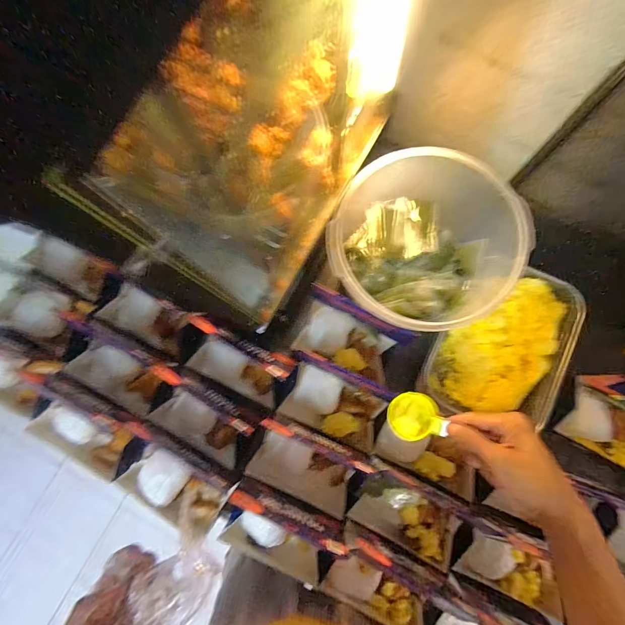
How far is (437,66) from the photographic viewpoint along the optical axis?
52.4cm

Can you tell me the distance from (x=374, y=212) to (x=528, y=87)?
28.3 cm

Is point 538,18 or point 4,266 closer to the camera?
point 538,18

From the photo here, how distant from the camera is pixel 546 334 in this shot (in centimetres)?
57.3

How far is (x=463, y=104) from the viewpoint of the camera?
1.798ft

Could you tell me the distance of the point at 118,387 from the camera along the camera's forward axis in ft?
1.956

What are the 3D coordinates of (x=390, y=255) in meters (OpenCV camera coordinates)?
(0.125, -0.091, 0.525)

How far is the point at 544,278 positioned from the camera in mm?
602

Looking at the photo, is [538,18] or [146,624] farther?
[538,18]

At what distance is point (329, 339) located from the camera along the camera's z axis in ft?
1.892

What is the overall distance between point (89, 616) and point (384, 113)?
0.710 m

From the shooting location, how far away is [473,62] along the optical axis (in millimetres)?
490

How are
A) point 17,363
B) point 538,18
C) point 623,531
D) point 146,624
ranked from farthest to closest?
1. point 17,363
2. point 623,531
3. point 538,18
4. point 146,624

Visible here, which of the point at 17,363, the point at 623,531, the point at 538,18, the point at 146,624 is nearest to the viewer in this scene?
the point at 146,624

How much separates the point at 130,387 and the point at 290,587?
17.10 inches

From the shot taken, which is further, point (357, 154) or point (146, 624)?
point (357, 154)

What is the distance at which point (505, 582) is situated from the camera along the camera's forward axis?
54.3 centimetres

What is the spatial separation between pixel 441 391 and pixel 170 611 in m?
0.491

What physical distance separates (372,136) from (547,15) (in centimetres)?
25.1

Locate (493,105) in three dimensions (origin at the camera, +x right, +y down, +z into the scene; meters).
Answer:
(0.293, -0.335, 0.529)

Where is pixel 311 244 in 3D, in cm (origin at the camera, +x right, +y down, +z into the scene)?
(-0.1, -11.0, 53.0)

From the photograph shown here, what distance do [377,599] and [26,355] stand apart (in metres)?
0.729

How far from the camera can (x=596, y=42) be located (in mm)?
404
